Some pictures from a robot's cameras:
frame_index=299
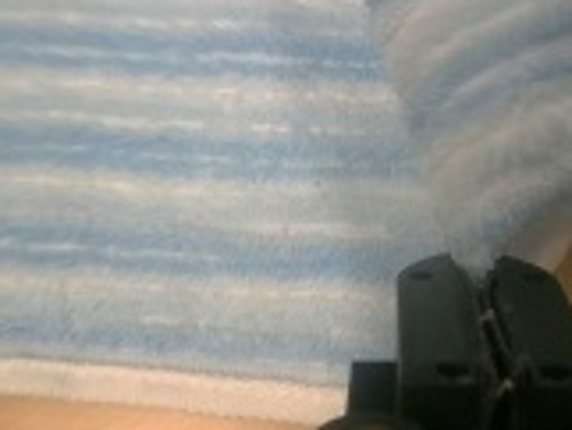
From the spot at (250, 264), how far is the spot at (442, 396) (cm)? 7.3
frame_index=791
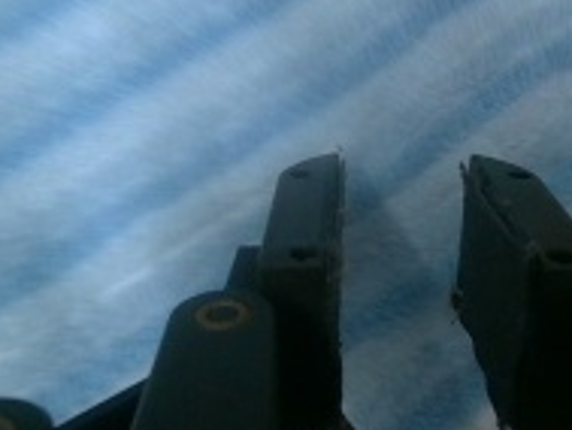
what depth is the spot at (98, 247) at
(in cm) 13.3
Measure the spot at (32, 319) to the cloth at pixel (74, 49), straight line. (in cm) 5.3
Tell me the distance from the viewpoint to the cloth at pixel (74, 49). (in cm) 13.3
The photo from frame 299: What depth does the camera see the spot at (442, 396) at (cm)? 7.5
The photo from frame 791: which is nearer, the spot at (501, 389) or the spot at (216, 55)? spot at (501, 389)
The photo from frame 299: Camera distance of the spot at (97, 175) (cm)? 15.6
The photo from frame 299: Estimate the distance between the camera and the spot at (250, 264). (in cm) 14.5
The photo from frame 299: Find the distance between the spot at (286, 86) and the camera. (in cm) 14.7
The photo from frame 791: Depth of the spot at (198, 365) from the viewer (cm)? 6.5
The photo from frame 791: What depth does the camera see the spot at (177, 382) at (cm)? 6.3
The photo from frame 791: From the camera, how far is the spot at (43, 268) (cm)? 13.2
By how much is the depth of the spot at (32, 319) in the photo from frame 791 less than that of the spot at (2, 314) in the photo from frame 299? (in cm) 2.5
